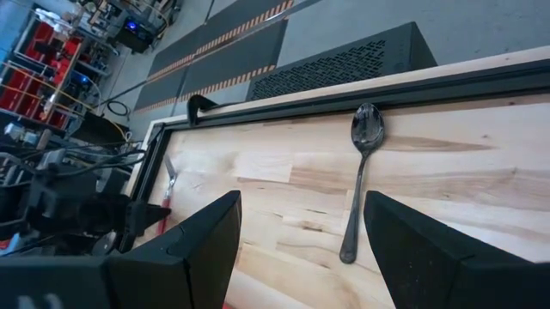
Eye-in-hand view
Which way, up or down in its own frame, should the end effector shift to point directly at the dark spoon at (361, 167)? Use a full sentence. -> For pointing at the dark spoon at (361, 167), the required vertical shift in the gripper's frame is down.
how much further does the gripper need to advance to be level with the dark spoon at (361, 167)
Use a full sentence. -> The axial distance from the jaws to the dark spoon at (361, 167) is 7.4 in.
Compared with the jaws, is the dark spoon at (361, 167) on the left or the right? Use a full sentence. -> The dark spoon at (361, 167) lies to the gripper's right.
